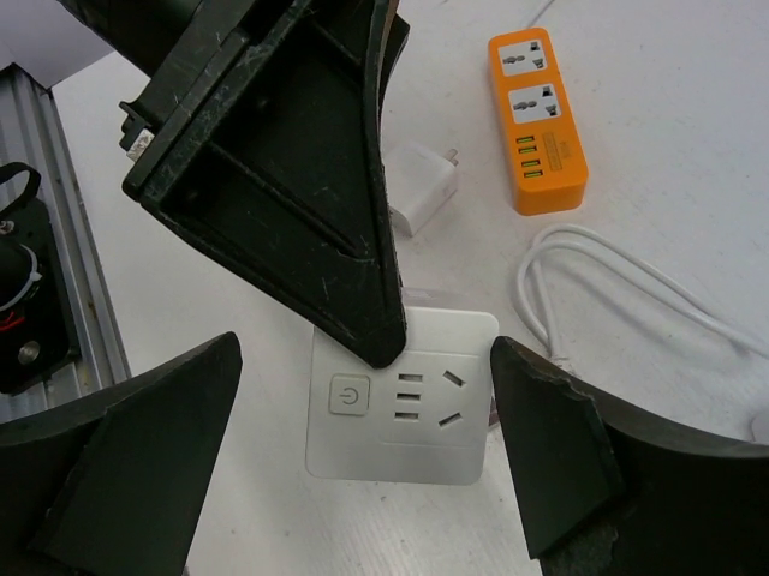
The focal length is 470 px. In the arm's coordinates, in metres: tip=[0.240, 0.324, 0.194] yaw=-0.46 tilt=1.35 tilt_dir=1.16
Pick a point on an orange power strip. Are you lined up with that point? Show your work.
Orange power strip: at (538, 119)
Where the gripper would land if lowered vertically: (364, 347)
Offset right in the picture ~ 0.092 m
Offset up in the picture ~ 0.220 m
Picture right, in the arm's axes = (cos(yaw), sin(yaw)) = (cos(-0.46), sin(-0.46)) = (0.896, -0.444)
Picture up, in the arm's axes = (-sin(yaw), cos(yaw)) = (0.444, 0.896)
Move = offset right * picture right + offset up * picture up = 0.092 * (0.896, -0.444) + 0.220 * (0.444, 0.896) = (0.180, 0.156) m
New position = tip + move = (0.240, 0.324) + (0.180, 0.156) = (0.420, 0.480) m
Length of the move = sqrt(0.180**2 + 0.156**2) = 0.238 m
Lined up (within 0.02 m)? 0.238 >= 0.02, so no
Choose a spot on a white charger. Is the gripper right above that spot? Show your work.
White charger: at (421, 186)
Where the gripper would land if lowered vertically: (364, 347)
Offset right in the picture ~ 0.003 m
Offset up in the picture ~ 0.172 m
Picture right, in the arm's axes = (cos(yaw), sin(yaw)) = (cos(-0.46), sin(-0.46)) = (0.896, -0.444)
Picture up, in the arm's axes = (-sin(yaw), cos(yaw)) = (0.444, 0.896)
Move = offset right * picture right + offset up * picture up = 0.003 * (0.896, -0.444) + 0.172 * (0.444, 0.896) = (0.079, 0.153) m
New position = tip + move = (0.240, 0.324) + (0.079, 0.153) = (0.319, 0.477) m
Length of the move = sqrt(0.079**2 + 0.153**2) = 0.172 m
Lined up (within 0.02 m)? 0.172 >= 0.02, so no
